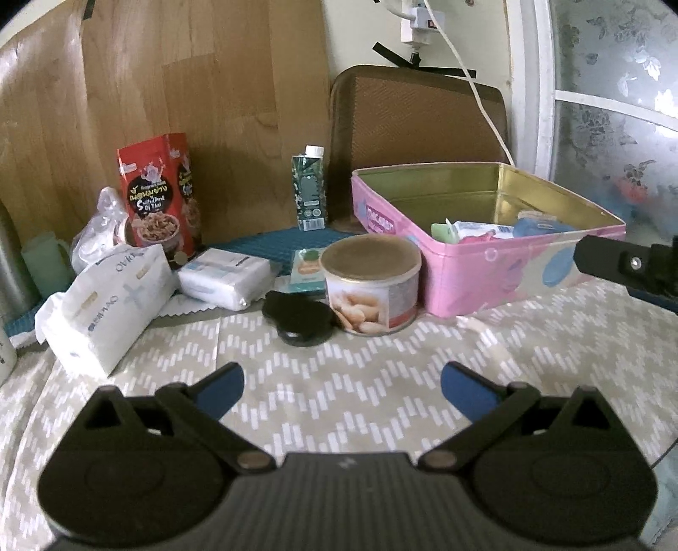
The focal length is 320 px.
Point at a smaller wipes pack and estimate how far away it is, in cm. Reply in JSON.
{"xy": [225, 277], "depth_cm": 28.3}
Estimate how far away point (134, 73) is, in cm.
31.5
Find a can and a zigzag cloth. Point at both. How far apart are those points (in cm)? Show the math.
Can: pixel (373, 288), depth: about 22.6 cm
Zigzag cloth: pixel (382, 382), depth: about 20.9 cm
Difference across the image: about 6.5 cm
Depth difference = 22.6 - 20.9 = 1.7 cm
Straight-line distance = sqrt(difference across the image^2 + depth difference^2) = sqrt(6.5^2 + 1.7^2) = 6.7 cm
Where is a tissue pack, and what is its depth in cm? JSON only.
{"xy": [106, 292], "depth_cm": 23.3}
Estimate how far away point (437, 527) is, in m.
0.040
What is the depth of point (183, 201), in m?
0.364
